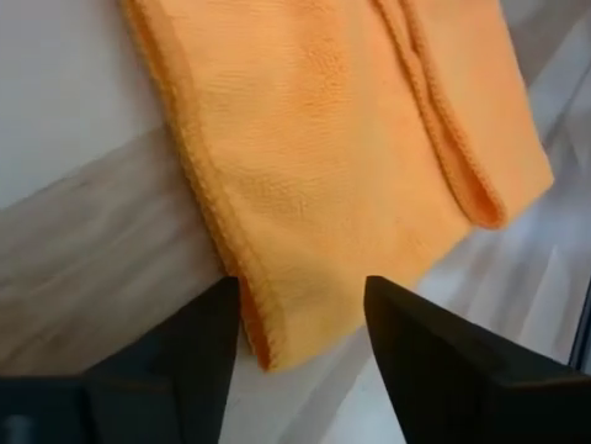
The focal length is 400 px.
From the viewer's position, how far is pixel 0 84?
0.235 feet

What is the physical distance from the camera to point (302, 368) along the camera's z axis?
0.354 feet

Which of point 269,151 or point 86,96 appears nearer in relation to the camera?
point 86,96

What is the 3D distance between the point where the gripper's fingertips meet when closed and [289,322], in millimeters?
9

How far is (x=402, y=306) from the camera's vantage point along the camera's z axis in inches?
3.38

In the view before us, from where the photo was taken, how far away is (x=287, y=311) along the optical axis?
0.103 meters

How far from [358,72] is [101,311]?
11.5cm

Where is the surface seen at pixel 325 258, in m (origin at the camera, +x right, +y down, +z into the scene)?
(0.008, 0.010, 0.116)

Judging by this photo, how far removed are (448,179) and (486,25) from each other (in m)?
0.088

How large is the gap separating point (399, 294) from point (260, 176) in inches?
1.77

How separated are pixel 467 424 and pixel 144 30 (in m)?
0.099

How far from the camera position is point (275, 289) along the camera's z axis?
0.332 feet

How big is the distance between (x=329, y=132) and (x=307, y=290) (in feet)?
0.168

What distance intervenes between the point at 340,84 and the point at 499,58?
0.409 ft

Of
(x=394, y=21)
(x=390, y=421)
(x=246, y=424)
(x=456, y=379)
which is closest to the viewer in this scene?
(x=456, y=379)

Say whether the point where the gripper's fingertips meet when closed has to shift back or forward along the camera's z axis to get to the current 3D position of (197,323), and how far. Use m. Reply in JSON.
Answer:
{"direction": "back", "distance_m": 0.036}

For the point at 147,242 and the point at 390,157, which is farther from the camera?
the point at 390,157

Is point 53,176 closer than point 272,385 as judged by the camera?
Yes

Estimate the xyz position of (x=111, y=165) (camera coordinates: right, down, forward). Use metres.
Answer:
(-0.039, -0.012, 0.081)

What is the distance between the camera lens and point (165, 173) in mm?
90

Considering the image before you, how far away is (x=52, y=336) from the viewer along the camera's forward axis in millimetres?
74

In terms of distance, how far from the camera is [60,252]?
7.7cm

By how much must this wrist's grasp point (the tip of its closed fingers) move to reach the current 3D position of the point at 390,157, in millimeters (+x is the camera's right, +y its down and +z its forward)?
(35, -44, 44)

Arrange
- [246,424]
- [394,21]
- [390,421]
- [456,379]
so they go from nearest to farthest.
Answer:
[456,379] < [246,424] < [390,421] < [394,21]

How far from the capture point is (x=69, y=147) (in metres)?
0.079

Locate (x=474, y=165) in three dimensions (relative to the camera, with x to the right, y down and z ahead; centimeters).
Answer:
(7.9, -2.5, 18.4)

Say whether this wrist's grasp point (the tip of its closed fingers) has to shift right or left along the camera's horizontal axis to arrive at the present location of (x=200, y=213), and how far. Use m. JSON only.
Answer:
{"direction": "left", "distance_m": 0.024}
